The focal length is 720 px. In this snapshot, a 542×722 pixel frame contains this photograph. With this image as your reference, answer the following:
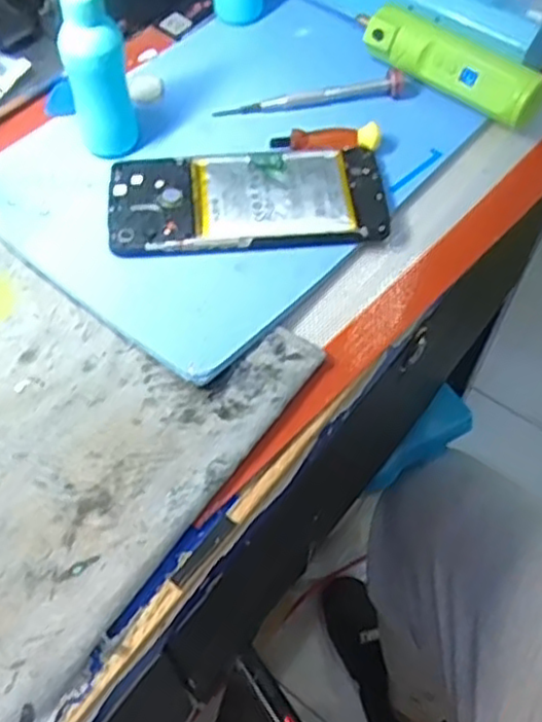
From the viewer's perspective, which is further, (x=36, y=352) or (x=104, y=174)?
(x=104, y=174)

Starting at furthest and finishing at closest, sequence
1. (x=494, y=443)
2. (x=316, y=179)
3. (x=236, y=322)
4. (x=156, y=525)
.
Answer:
(x=494, y=443), (x=316, y=179), (x=236, y=322), (x=156, y=525)

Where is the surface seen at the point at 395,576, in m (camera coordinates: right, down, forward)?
(0.108, 0.187, 0.628)

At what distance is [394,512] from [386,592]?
0.082m

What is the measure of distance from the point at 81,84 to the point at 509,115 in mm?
258

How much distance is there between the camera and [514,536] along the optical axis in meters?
0.570

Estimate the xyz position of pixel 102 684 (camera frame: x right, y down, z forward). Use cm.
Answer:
(-7.2, 13.8, 30.3)

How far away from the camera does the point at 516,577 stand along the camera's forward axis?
0.551 metres

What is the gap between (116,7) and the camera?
509mm

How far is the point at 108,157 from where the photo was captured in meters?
0.451

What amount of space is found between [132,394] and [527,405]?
107.1 cm

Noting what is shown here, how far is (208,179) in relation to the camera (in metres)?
0.428

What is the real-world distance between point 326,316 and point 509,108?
18.0 centimetres

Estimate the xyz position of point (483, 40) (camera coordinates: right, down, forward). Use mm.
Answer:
(133, -201, 467)

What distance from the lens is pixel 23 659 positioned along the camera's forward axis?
29.5cm

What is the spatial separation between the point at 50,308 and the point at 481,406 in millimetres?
1042

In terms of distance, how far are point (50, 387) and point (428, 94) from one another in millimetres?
311

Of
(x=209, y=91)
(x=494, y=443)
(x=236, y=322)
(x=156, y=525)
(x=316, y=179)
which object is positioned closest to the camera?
(x=156, y=525)

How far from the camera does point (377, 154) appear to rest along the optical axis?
1.483ft

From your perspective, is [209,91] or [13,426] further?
[209,91]

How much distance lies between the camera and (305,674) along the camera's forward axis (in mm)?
1048

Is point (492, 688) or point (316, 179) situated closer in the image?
point (316, 179)

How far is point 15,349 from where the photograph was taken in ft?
1.255
